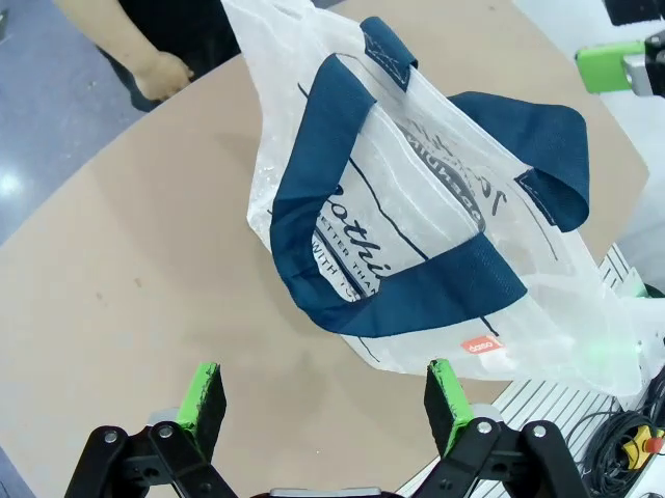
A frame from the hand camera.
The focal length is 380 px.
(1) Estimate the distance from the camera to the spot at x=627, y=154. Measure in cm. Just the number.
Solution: 55
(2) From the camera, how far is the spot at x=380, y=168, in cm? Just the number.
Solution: 20
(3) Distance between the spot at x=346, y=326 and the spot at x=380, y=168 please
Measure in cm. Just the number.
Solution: 13
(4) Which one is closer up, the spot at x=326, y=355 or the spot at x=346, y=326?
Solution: spot at x=346, y=326
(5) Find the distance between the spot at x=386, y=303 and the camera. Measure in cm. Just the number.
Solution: 24
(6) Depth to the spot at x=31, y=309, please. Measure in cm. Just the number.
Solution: 39
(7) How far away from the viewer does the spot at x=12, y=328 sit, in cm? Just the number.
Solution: 38
